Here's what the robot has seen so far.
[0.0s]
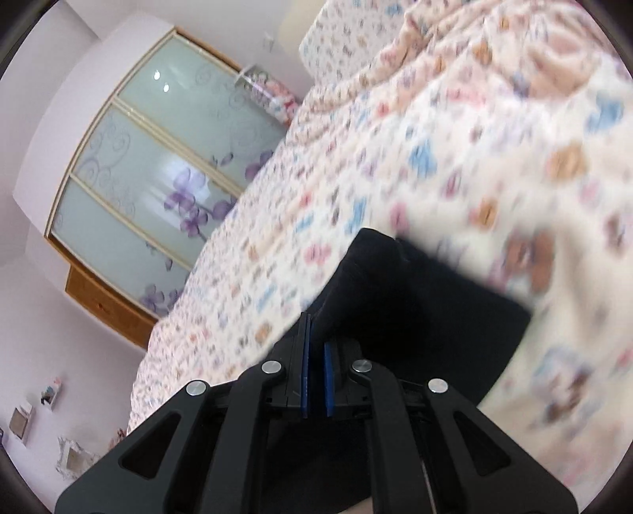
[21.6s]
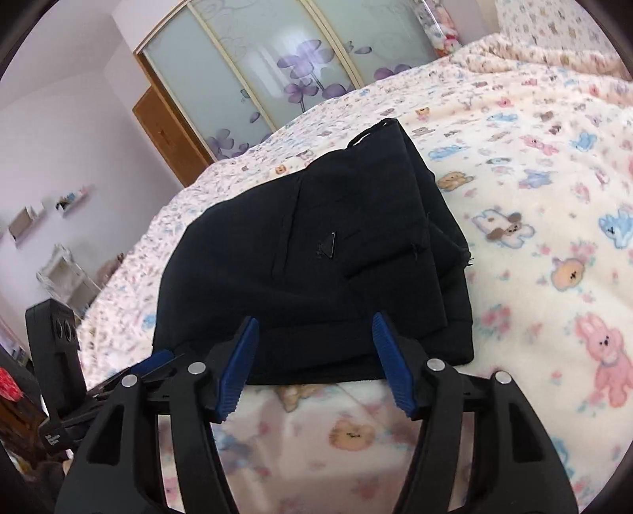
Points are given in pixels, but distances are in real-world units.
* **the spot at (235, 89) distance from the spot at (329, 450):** 2387 millimetres
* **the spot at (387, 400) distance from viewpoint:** 99 millimetres
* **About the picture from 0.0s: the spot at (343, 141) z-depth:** 436 millimetres
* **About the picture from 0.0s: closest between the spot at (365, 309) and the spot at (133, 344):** The spot at (365, 309)
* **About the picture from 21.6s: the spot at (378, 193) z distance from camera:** 147 millimetres
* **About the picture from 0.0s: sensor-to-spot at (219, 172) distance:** 1939 millimetres
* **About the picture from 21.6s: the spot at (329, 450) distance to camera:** 90 millimetres
